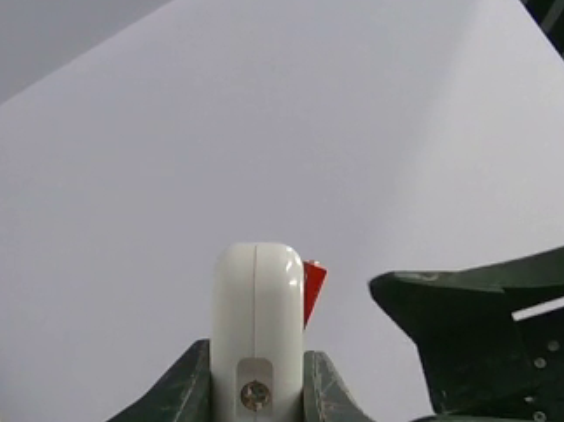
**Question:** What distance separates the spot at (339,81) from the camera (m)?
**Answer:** Approx. 0.982 meters

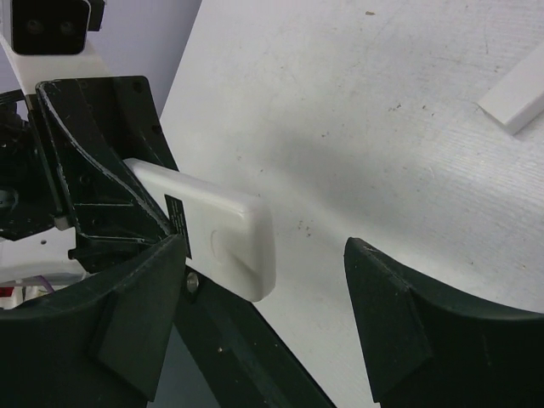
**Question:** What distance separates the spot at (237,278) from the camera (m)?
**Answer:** Approx. 0.162 meters

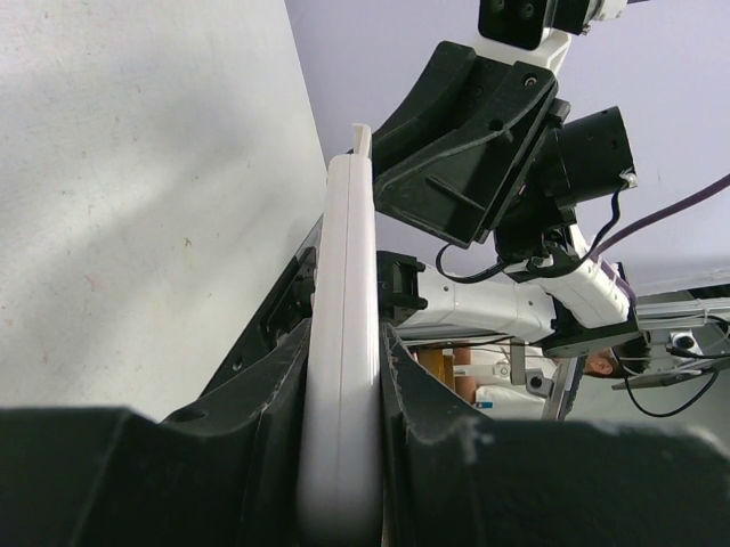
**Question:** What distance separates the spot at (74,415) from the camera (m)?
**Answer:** Approx. 0.034 meters

